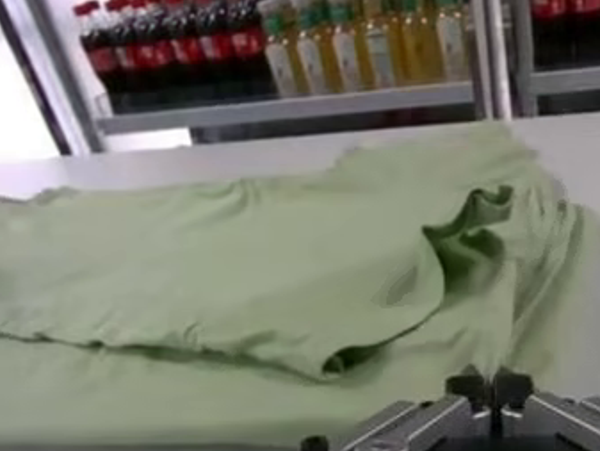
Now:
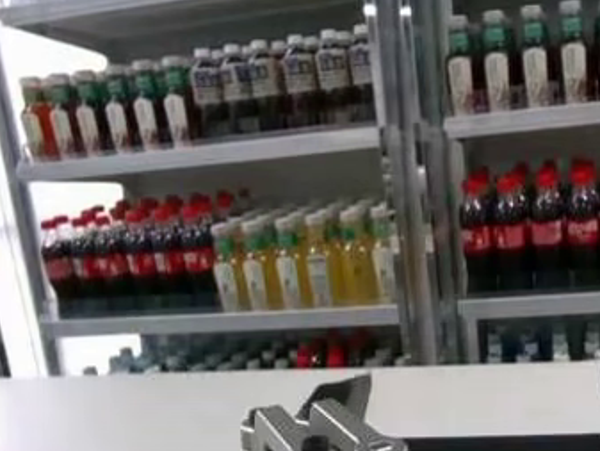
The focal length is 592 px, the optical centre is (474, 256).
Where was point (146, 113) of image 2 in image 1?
out of view
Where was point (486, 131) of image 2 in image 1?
out of view
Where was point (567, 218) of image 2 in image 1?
out of view
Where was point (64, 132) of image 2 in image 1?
out of view
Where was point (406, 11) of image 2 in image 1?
out of view
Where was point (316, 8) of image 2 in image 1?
out of view
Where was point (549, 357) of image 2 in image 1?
out of view
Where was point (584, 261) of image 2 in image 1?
out of view
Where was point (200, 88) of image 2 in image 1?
out of view
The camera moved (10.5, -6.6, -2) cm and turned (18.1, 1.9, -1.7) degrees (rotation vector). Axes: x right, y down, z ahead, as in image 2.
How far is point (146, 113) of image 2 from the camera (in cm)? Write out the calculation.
Same point in image 1: out of view, so can't triangulate
Depth ≈ 127.6 cm
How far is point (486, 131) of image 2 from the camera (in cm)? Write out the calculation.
Same point in image 1: out of view, so can't triangulate
Depth ≈ 113.4 cm
